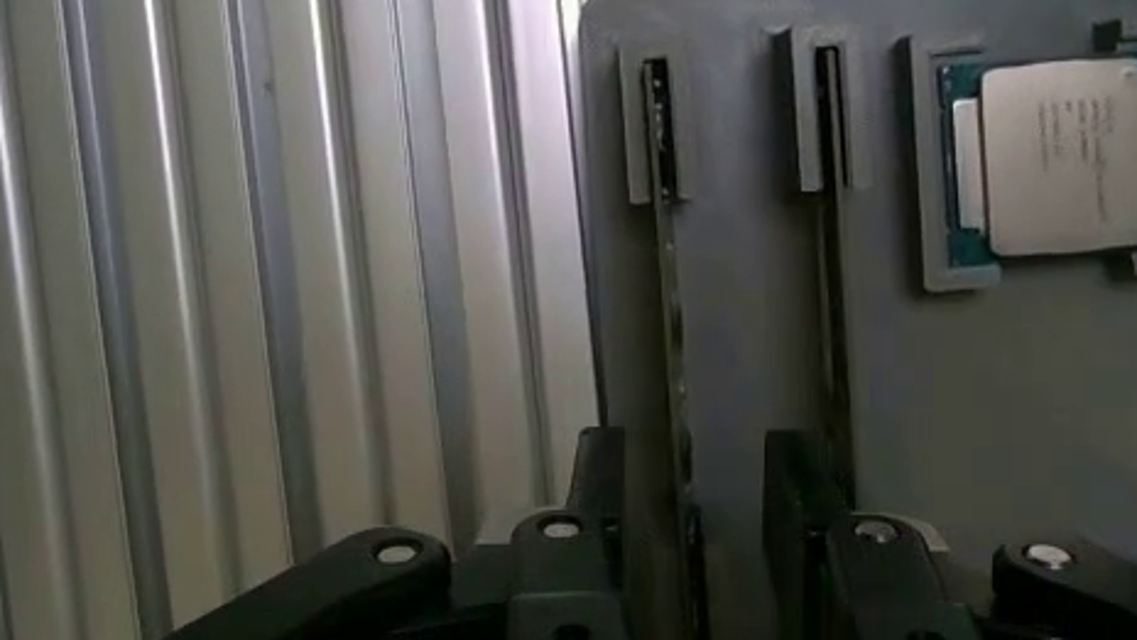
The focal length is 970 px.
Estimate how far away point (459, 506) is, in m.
0.237
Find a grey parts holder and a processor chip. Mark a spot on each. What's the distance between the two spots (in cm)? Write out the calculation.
Grey parts holder: pixel (1086, 398), depth: about 22.7 cm
Processor chip: pixel (1069, 153), depth: about 21.1 cm
Gap across the image: about 5.9 cm
Depth gap = 22.7 - 21.1 = 1.6 cm
Distance = sqrt(gap across the image^2 + depth gap^2) = sqrt(5.9^2 + 1.6^2) = 6.1 cm
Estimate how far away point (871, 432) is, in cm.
22.8
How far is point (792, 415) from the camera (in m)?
0.228
